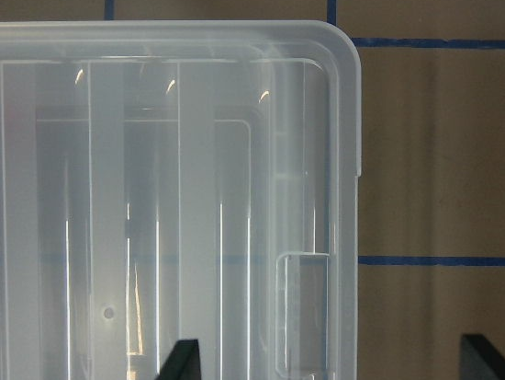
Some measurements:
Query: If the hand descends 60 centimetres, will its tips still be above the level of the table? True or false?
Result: False
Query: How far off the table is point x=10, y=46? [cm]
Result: 16.7 centimetres
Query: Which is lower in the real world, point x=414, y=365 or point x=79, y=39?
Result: Point x=414, y=365
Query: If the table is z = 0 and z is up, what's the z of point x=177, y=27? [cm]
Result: 18.2 centimetres
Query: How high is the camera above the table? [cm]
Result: 47.1 centimetres
